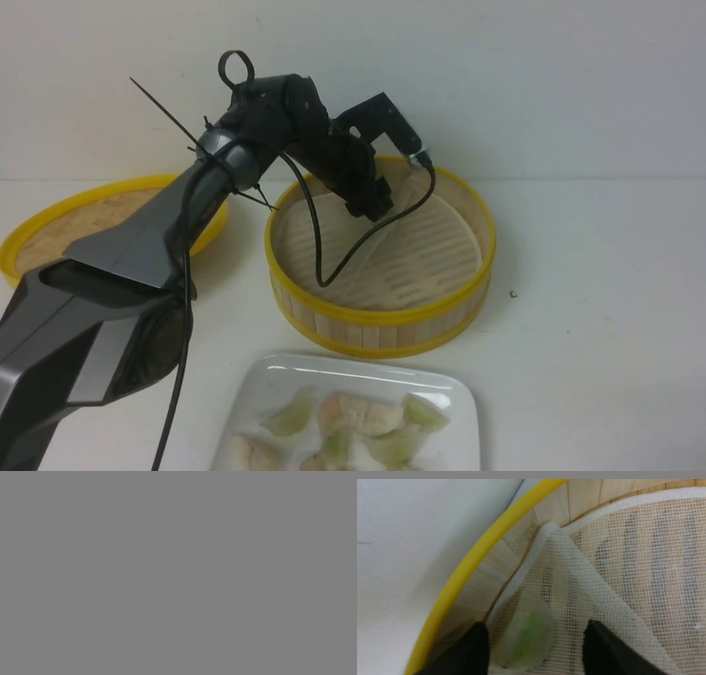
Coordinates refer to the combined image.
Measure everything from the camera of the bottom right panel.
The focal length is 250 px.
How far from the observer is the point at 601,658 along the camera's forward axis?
0.097 m

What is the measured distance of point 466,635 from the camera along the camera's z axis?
3.92 inches

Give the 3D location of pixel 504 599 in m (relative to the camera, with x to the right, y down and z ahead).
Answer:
(-0.015, 0.010, 0.127)

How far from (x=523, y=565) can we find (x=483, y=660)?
0.168 feet

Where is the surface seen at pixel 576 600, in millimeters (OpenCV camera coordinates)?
(22, 10, 124)

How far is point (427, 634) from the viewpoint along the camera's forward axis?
8.9 centimetres

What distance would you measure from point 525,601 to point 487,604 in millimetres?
19

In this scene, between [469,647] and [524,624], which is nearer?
[469,647]

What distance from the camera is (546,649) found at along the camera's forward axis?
0.123 m

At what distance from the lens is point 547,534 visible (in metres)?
0.128

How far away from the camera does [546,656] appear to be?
12.4 cm

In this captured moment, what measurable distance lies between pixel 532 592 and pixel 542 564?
1.6cm

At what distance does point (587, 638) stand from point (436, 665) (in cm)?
6.7

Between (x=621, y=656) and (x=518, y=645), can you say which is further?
(x=518, y=645)

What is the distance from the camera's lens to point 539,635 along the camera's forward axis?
123 millimetres

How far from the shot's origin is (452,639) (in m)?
0.111

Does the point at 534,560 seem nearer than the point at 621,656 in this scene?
No
